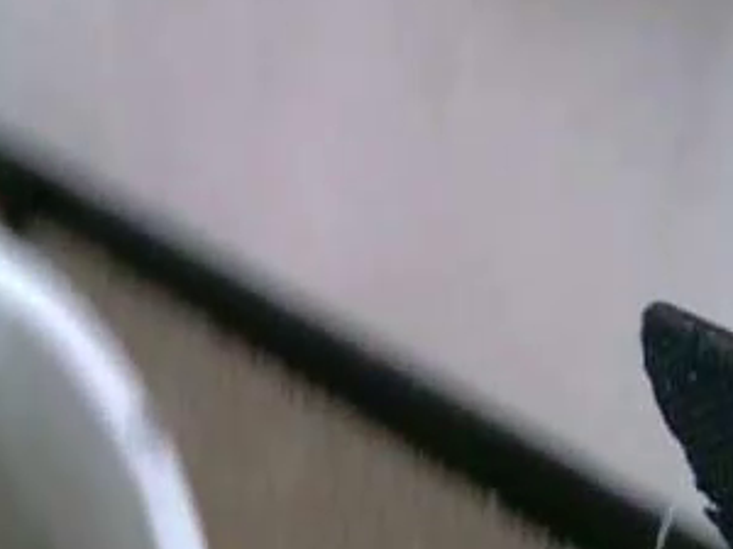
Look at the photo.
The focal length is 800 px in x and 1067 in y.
Which is the closer of the two, the spot at [299, 189] or the spot at [13, 142]?
the spot at [299, 189]
Note to self: check how much farther the spot at [399, 237] is from the camera than the spot at [3, 411].
24.2 centimetres
Give me the depth of the spot at [680, 152].
37.3 centimetres
Is the spot at [472, 242] at less than 100 centimetres from the camera? True or false?
true
Is the spot at [128, 20] less than 90 centimetres from the camera? True or false?
true
